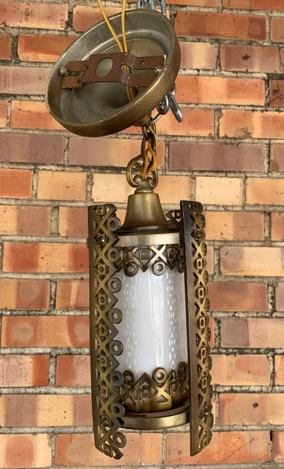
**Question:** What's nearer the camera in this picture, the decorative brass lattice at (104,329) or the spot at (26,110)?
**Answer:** decorative brass lattice at (104,329)

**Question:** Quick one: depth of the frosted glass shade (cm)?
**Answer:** 79.1

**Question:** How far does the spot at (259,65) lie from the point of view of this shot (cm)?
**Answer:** 117.1

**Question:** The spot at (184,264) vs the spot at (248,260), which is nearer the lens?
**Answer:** spot at (184,264)

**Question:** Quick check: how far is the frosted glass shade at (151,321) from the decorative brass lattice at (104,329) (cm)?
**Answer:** 5.1

